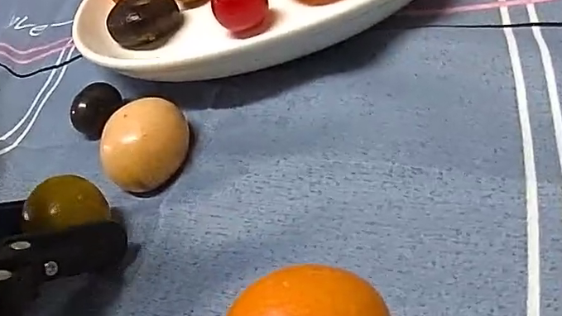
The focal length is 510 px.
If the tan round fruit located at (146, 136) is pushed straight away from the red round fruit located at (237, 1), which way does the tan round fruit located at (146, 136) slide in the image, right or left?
left
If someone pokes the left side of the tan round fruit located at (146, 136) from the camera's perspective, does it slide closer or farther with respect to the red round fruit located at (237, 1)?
closer
